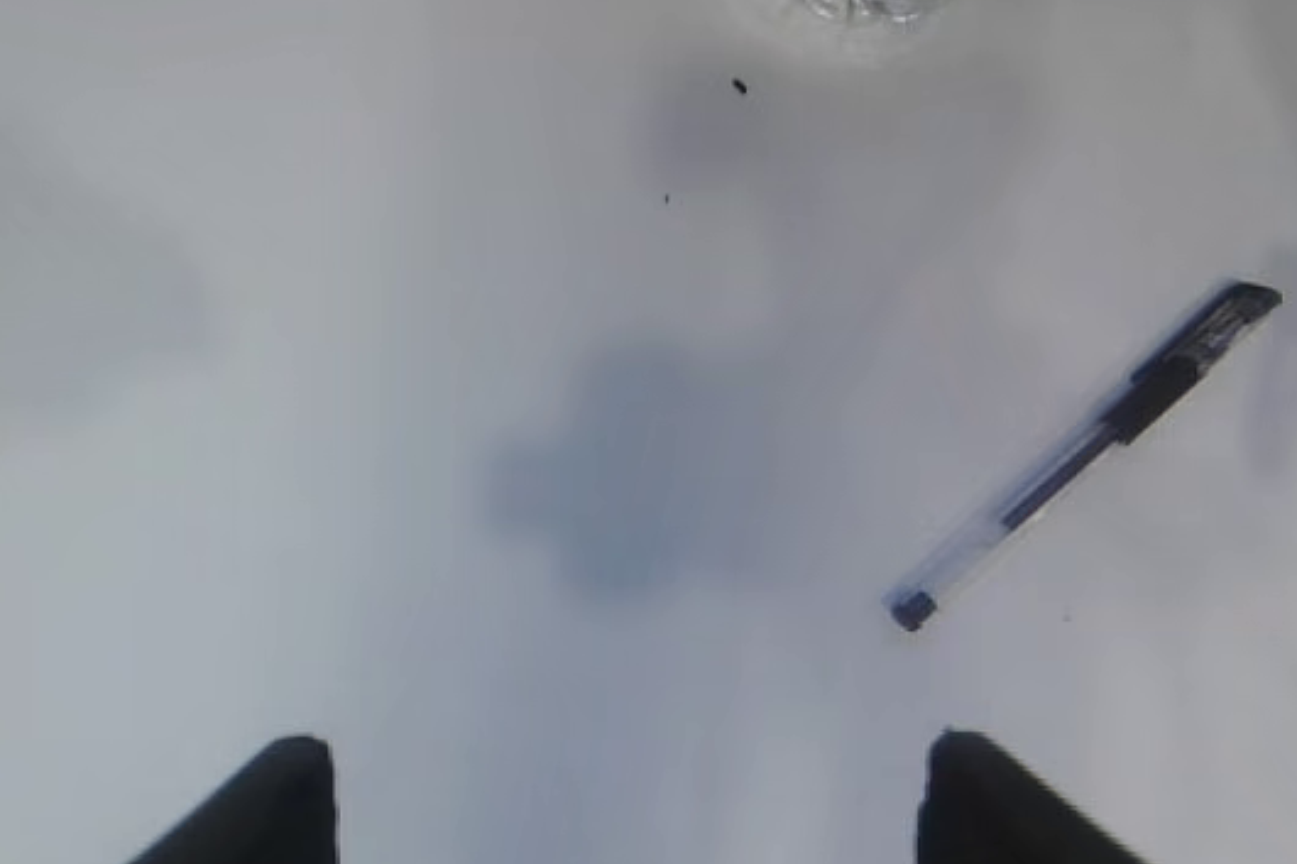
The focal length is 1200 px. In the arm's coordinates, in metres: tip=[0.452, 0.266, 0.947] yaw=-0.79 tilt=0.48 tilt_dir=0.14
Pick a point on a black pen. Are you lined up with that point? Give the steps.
Black pen: at (1246, 304)
Going straight down, the gripper lands at: (402, 645)
Gap right in the picture ≈ 0.239 m
Gap up in the picture ≈ 0.094 m
Picture right, in the arm's axes = (cos(yaw), sin(yaw)) = (cos(-0.79), sin(-0.79)) = (0.704, -0.710)
Picture up, in the arm's axes = (-sin(yaw), cos(yaw)) = (0.710, 0.704)
Move = gap right × picture right + gap up × picture up = 0.239 × (0.704, -0.710) + 0.094 × (0.710, 0.704) = (0.235, -0.104) m
Goal = tip + move = (0.452, 0.266) + (0.235, -0.104) = (0.687, 0.162) m
Distance to move = √(0.235² + (-0.104)²) = 0.257 m
Lined up (within 0.02 m)? 0.257 ≥ 0.02, so no
